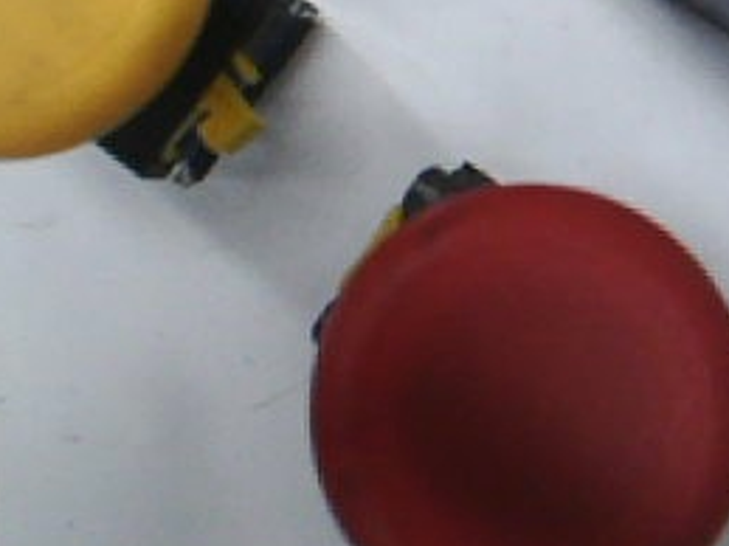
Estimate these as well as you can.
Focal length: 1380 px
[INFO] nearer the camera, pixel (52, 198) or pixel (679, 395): pixel (679, 395)
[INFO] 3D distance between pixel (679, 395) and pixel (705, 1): 8 cm
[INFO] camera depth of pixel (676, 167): 19 cm
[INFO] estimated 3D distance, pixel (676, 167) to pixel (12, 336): 10 cm
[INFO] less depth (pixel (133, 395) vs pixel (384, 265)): pixel (384, 265)
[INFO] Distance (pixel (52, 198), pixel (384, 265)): 9 cm
